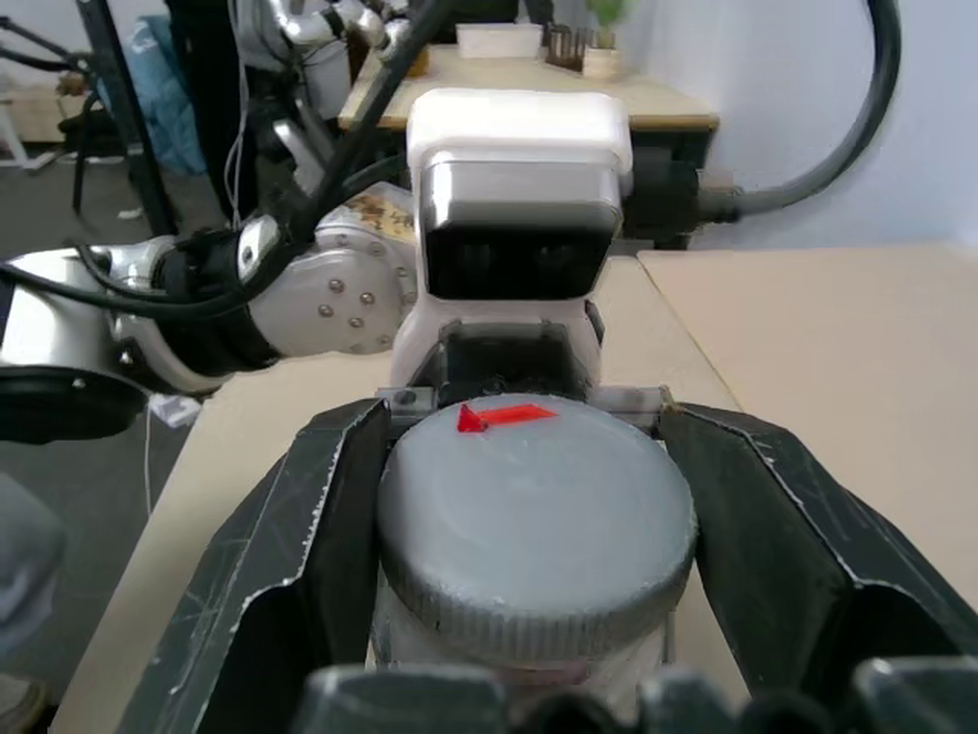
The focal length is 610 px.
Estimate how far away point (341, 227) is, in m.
0.21
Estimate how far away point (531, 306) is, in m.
0.14
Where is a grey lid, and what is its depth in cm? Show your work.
Location: (538, 539)
Endpoints: (379, 528), (694, 528)
Apparent span = 694 − 379 = 315 px
Real span ≈ 4.2 cm
Depth = focal length × real span ÷ apparent span = 610 × 4.2 ÷ 315 = 8.1 cm
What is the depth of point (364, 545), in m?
0.08
